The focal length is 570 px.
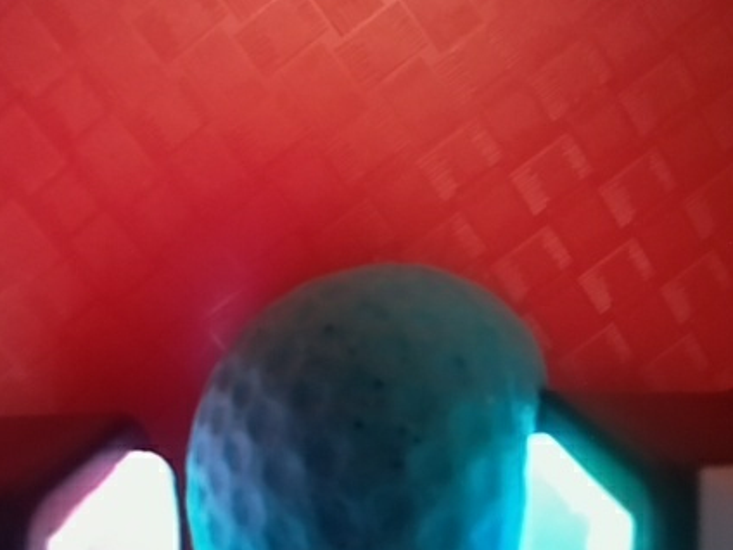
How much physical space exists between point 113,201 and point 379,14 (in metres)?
0.04

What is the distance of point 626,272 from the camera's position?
82 mm

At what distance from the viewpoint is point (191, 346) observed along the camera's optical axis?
77 millimetres

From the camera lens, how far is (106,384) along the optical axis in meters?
0.08

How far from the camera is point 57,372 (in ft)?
0.25

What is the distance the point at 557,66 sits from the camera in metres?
0.07

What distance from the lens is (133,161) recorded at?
0.230 ft

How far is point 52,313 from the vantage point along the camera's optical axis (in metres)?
0.07

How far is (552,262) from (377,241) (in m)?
0.02

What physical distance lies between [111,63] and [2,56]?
0.01 m

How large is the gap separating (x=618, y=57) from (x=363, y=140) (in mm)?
35

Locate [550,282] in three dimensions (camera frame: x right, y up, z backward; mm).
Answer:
(25, -1, -81)

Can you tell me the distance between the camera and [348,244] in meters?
0.08

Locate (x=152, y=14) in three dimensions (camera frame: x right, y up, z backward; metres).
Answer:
(-0.026, 0.032, -0.066)

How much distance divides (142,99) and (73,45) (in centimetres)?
1.1

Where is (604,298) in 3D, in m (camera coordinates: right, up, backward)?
(0.033, -0.003, -0.082)

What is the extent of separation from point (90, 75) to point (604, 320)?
7.7 centimetres

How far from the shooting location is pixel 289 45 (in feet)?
0.23
